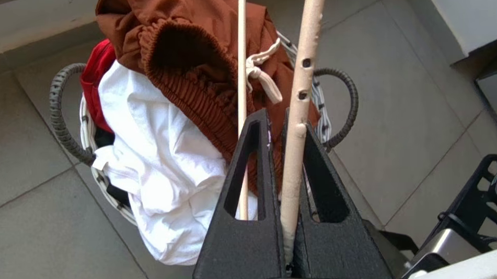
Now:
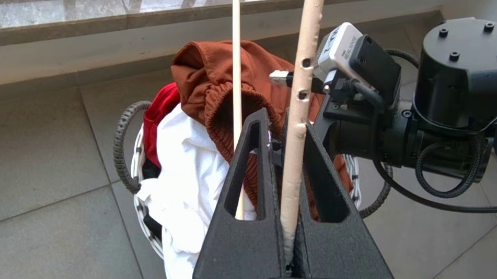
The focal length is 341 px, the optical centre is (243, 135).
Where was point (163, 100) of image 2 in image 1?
[99, 59]
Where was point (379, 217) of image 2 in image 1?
[354, 146]
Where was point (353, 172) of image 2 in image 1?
[318, 102]
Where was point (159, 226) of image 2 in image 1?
[125, 192]
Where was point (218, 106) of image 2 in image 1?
[153, 46]
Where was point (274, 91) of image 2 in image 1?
[217, 24]
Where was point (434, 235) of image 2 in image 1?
[408, 153]
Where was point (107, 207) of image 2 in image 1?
[76, 190]
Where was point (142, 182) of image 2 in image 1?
[97, 151]
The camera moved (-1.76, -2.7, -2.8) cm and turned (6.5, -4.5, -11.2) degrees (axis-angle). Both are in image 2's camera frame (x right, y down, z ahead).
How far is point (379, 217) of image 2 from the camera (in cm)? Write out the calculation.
In image 1: (354, 146)
Lens distortion: small
Without the rotation = (354, 146) rotated by (-6.5, 4.5, 11.2) degrees = (378, 211)
Disparity in y = 211 − 217 = -6 px, too small to triangulate
Depth ≈ 102.9 cm
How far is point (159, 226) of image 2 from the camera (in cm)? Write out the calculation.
In image 1: (125, 192)
Lens distortion: small
Without the rotation = (125, 192) rotated by (-6.5, 4.5, 11.2) degrees = (139, 209)
Disparity in x = 139 − 159 = -20 px
Pixels from centre = 139 − 243 = -104 px
Depth = (focal length × move right − pixels from centre × move ahead) ÷ disparity = (341 × (-1.76) − (-104) × (-2.8)) ÷ (-20) = (-600.16 − 291.2) ÷ (-20) = -891.36 ÷ (-20) = 44.6 cm
